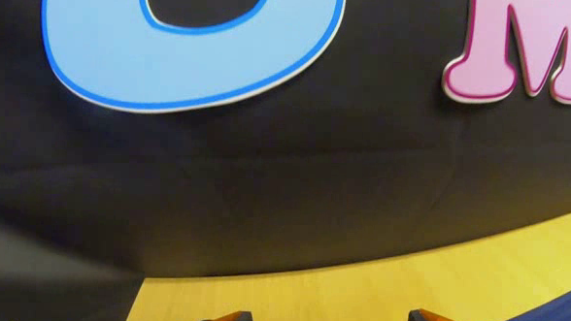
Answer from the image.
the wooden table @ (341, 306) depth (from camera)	392 millimetres
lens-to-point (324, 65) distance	287 millimetres
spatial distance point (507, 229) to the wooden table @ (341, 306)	361 millimetres
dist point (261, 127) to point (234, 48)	96 millimetres
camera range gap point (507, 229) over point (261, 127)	148 millimetres
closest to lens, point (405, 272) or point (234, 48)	point (234, 48)
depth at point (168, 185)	342 millimetres
